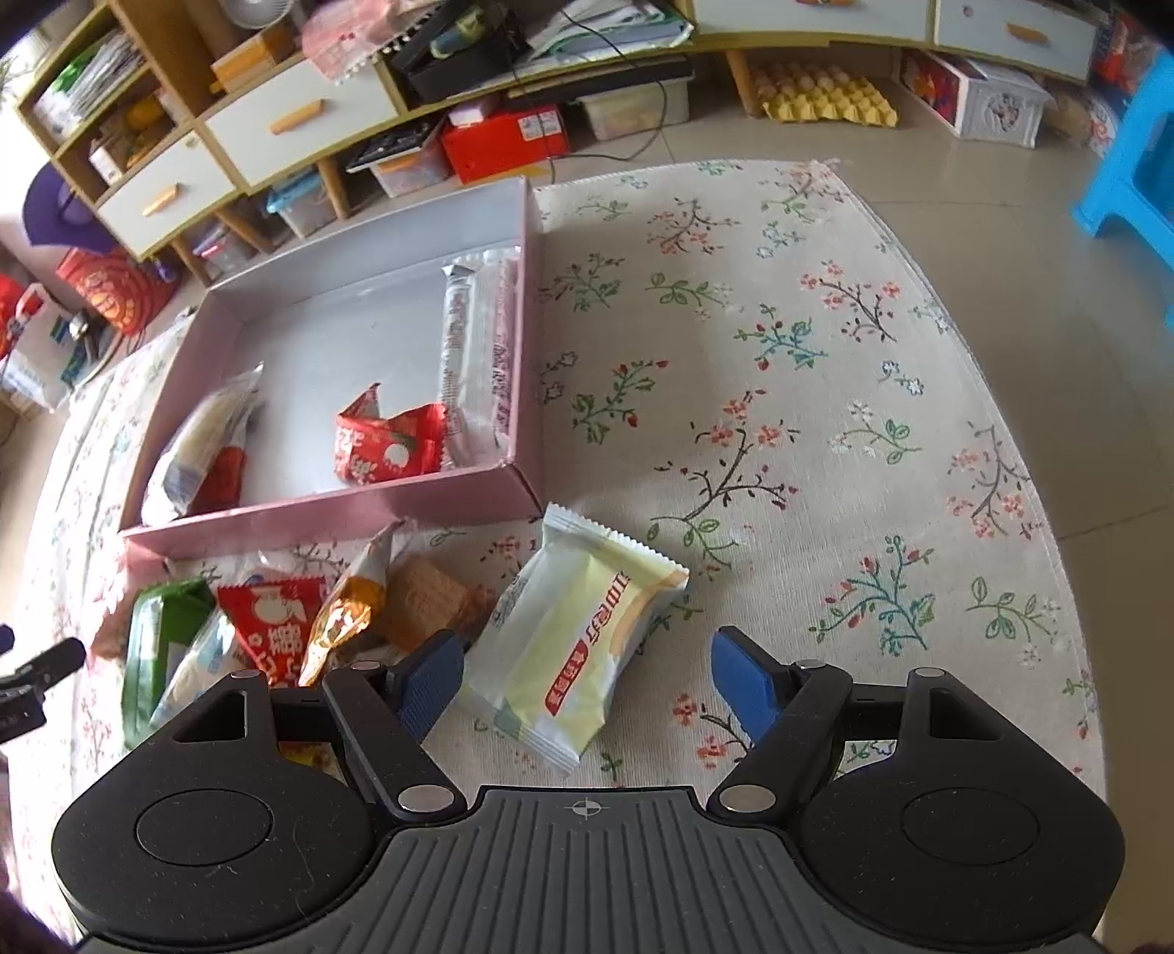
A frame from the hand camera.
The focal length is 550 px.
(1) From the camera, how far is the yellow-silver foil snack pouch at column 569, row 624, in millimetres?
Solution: Approximately 196 millimetres
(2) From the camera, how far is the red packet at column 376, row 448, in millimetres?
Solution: Approximately 223 millimetres
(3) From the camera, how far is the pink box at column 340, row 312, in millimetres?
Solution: Approximately 323 millimetres
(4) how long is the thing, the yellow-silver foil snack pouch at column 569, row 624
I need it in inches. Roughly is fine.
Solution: Approximately 3 inches
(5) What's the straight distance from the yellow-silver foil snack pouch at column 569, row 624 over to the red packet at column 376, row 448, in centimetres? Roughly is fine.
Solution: Approximately 11 centimetres
